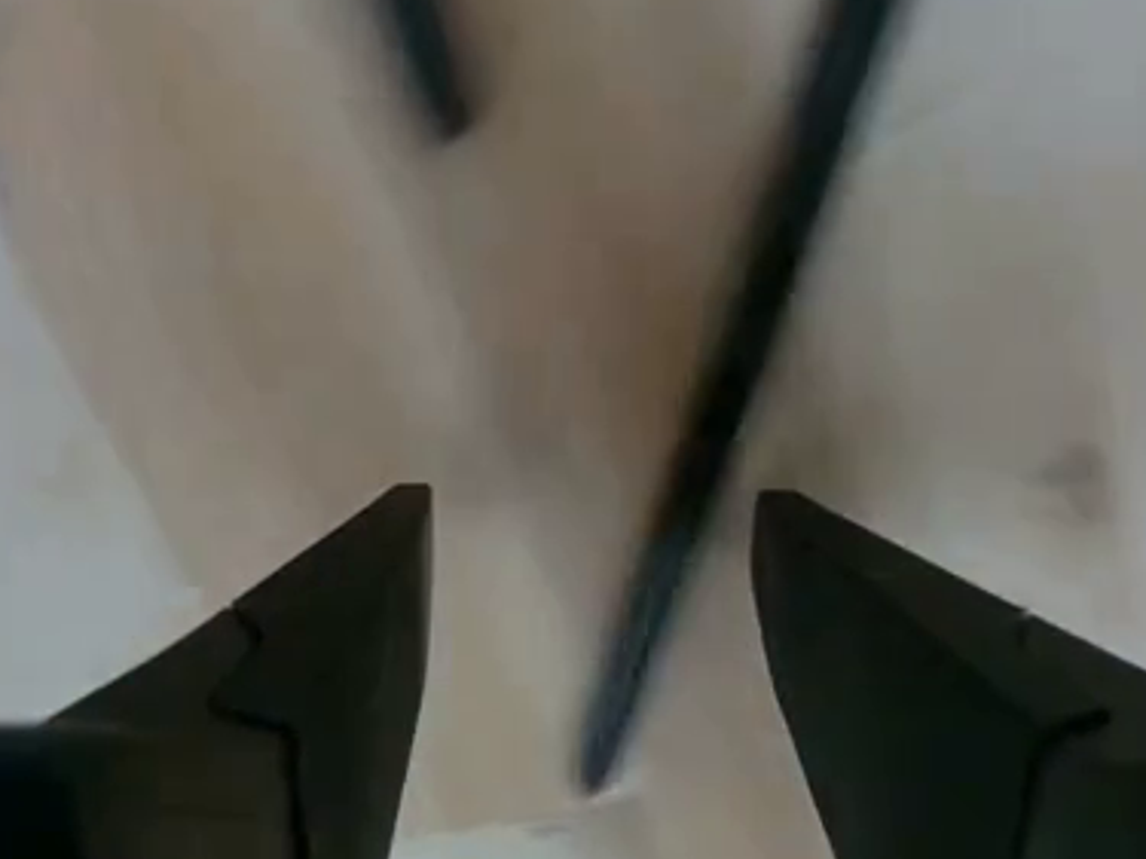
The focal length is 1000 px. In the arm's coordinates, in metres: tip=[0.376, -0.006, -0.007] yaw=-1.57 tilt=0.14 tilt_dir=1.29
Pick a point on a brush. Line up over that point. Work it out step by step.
Brush: pixel (750, 328)
Where the gripper would land: (598, 510)
Error right in the image ≈ 0.015 m
Error up in the image ≈ 0.023 m
Image right, in the arm's axes = (cos(yaw), sin(yaw)) = (cos(-1.57), sin(-1.57)) = (0.001, -1.000)
Image up, in the arm's axes = (-sin(yaw), cos(yaw)) = (1.000, 0.001)
Move = error right × image right + error up × image up = 0.015 × (0.001, -1.000) + 0.023 × (1.000, 0.001) = (0.023, -0.015) m
Goal = tip + move = (0.376, -0.006) + (0.023, -0.015) = (0.399, -0.021) m
Distance to move = √(0.023² + (-0.015)²) = 0.027 m
Already lined up (within 0.02 m)? 0.027 ≥ 0.02, so no
